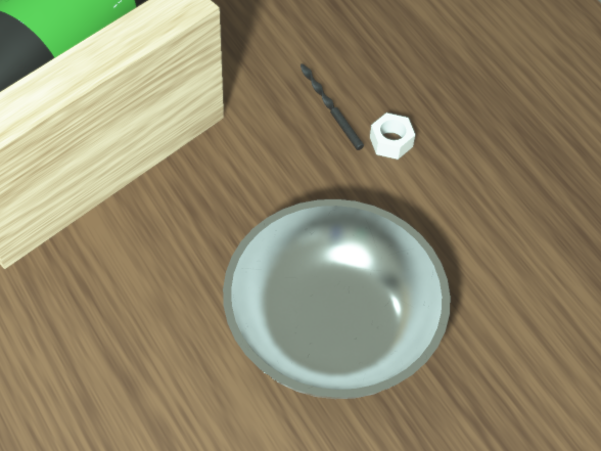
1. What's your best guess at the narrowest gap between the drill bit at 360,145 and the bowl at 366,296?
5 centimetres
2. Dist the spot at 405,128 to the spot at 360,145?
2 centimetres
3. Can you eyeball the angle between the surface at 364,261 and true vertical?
49°
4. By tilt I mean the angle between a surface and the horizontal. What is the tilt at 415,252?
69°
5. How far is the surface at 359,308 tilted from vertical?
90°
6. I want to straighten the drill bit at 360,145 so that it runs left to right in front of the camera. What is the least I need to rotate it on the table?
62°
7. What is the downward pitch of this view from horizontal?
57°
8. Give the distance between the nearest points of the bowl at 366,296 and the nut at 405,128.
5 centimetres
